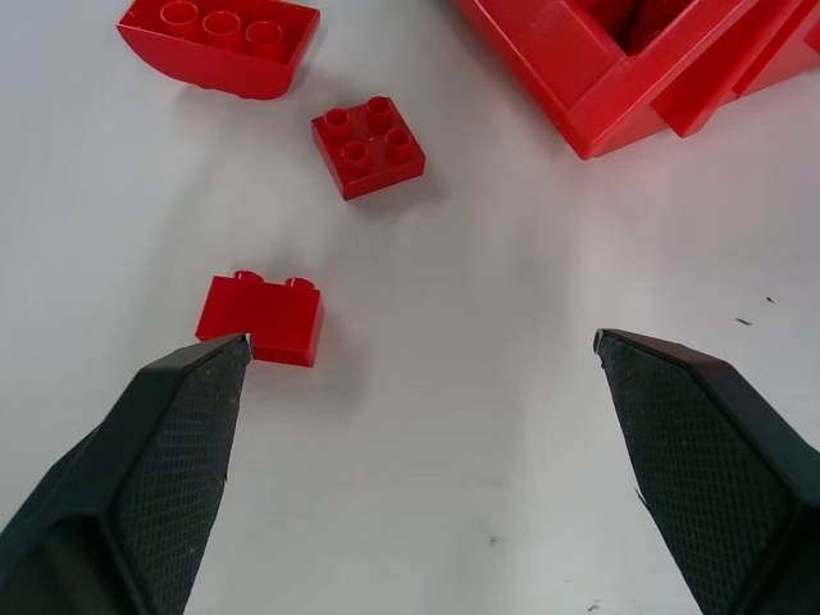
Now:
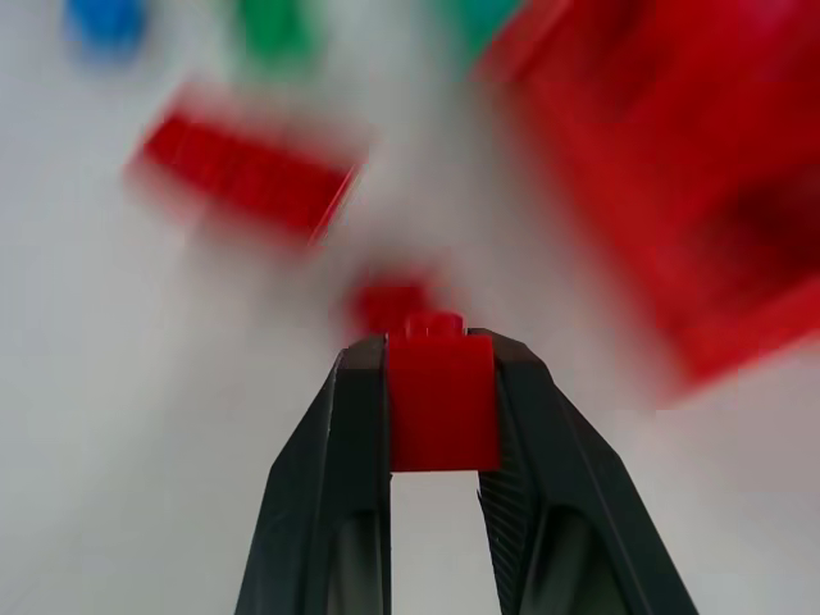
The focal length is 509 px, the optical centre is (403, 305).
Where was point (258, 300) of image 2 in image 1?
[242, 138]
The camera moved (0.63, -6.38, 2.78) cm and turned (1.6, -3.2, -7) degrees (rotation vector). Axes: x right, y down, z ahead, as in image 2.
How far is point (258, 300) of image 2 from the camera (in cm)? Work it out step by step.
Match in image 1: (242, 138)
Lens distortion: small
Corrected for the turn = (242, 138) rotated by (-1.6, 3.2, 7) degrees = (294, 140)
Shift in y = 140 - 300 = -160 px
Pixels from centre = 140 - 305 = -165 px
Depth = (focal length * move down - pixels from centre * move ahead) / shift = (509 * (-6.38) - (-165) * 2.78) / (-160) = (-3247.42 - (-458.7)) / (-160) = -2788.72 / (-160) = 17.4 cm
